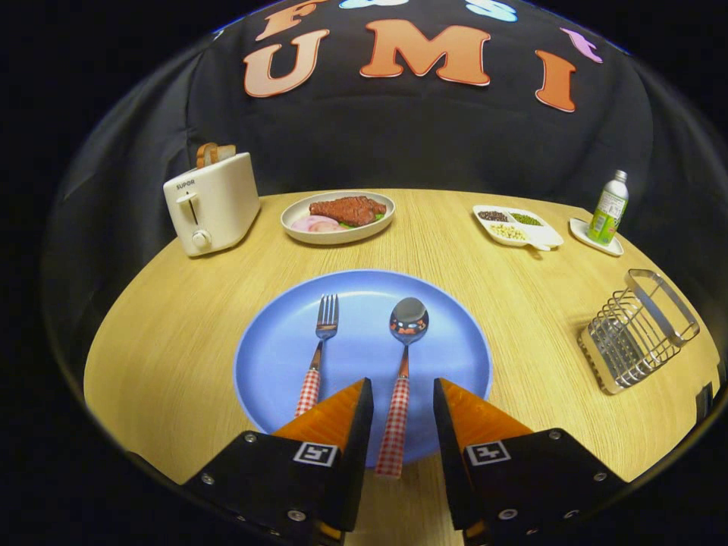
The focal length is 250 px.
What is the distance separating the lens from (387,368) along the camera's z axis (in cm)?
18.2

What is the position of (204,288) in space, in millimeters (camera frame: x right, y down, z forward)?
(-225, 21, 295)

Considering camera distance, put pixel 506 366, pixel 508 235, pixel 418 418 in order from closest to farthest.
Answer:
pixel 418 418
pixel 506 366
pixel 508 235

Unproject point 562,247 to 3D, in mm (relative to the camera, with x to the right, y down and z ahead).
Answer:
(343, -57, 333)

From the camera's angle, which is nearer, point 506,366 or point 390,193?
point 506,366

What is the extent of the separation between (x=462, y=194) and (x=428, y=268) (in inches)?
14.46

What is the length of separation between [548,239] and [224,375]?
0.490 meters

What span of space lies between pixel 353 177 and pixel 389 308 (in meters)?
0.557

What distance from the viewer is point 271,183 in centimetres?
72.1

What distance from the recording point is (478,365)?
0.159 metres

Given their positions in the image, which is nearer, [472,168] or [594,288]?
[594,288]

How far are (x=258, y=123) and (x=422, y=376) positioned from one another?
844 millimetres

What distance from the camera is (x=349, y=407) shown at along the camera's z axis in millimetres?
106

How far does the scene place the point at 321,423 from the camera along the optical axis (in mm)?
89

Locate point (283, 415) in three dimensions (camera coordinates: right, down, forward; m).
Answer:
(-0.064, 0.116, 0.146)

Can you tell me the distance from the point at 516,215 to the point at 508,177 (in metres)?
0.293

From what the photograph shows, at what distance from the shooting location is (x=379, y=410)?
151 millimetres

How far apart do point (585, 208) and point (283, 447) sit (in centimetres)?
101.8

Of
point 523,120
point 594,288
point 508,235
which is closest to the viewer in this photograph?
point 594,288

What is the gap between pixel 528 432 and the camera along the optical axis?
0.061m

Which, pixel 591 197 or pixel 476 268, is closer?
pixel 476 268

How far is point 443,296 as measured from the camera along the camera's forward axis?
8.62 inches

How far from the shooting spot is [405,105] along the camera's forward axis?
50.4 centimetres
